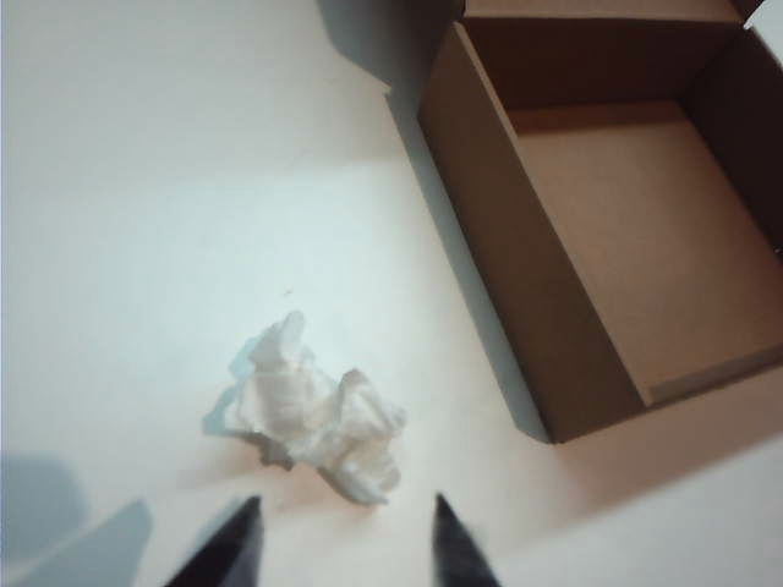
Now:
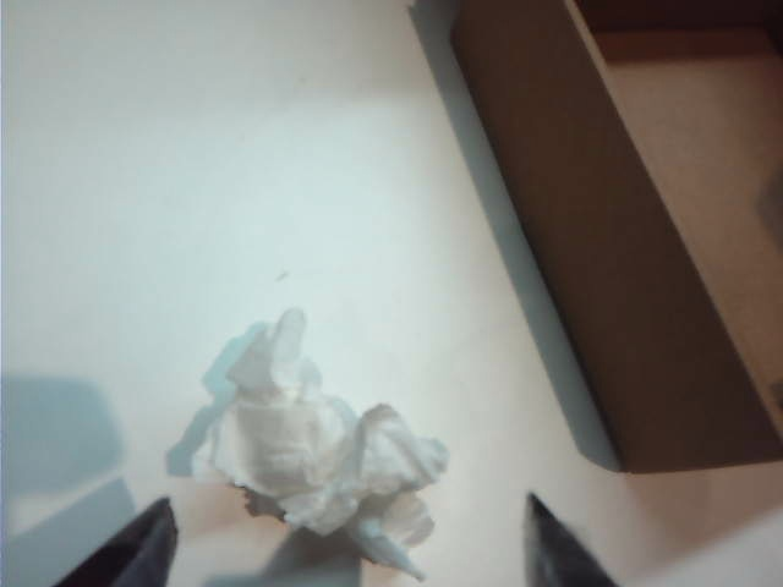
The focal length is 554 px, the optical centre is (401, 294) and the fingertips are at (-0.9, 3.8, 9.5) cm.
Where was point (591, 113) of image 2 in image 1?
[509, 172]
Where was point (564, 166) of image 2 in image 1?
[497, 211]
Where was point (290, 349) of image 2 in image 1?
[293, 337]
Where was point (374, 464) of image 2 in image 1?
[351, 414]
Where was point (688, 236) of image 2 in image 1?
[579, 263]
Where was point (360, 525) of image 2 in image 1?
[343, 465]
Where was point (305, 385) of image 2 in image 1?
[303, 360]
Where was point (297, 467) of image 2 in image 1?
[297, 415]
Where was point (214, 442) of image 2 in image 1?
[239, 399]
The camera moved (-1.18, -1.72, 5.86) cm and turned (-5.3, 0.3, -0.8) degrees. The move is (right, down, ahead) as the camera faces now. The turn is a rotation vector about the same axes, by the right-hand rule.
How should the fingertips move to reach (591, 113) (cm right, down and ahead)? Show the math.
In image 1: (509, 172)
Lens distortion: small
With the camera's turn undone = (509, 172) rotated by (5.3, -0.3, 0.8) degrees = (511, 119)
Shift in x = 511 - 591 = -80 px
Pixels from centre = 511 - 401 = 110 px
Depth = (focal length × move right - pixels from centre × move ahead) / shift = (554 × (-1.18) - 110 × 5.86) / (-80) = (-653.72 - 644.6) / (-80) = -1298.32 / (-80) = 16.2 cm
Right of the camera = (x - centre x) × depth / focal length = (591 - 401) × 16.2 / 554 = 5.6 cm
Down from the camera = (y - centre y) × depth / focal length = (113 - 294) × 16.2 / 554 = -5.3 cm
Offset = (right, down, depth) - fingertips = (5.6, -5.3, 16.2) - (-0.9, 3.8, 9.5) = (6.5, -9.1, 6.7) cm
Between the fingers? no
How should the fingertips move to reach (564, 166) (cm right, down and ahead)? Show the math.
In image 1: (497, 211)
Lens distortion: small
With the camera's turn undone = (497, 211) rotated by (5.3, -0.3, 0.8) degrees = (497, 159)
Shift in x = 497 - 564 = -67 px
Pixels from centre = 497 - 401 = 96 px
Depth = (focal length × move right - pixels from centre × move ahead) / shift = (554 × (-1.18) - 96 × 5.86) / (-67) = (-653.72 - 562.56) / (-67) = -1216.28 / (-67) = 18.2 cm
Right of the camera = (x - centre x) × depth / focal length = (564 - 401) × 18.2 / 554 = 5.4 cm
Down from the camera = (y - centre y) × depth / focal length = (166 - 294) × 18.2 / 554 = -4.2 cm
Offset = (right, down, depth) - fingertips = (5.4, -4.2, 18.2) - (-0.9, 3.8, 9.5) = (6.3, -8.0, 8.7) cm
Between the fingers? no
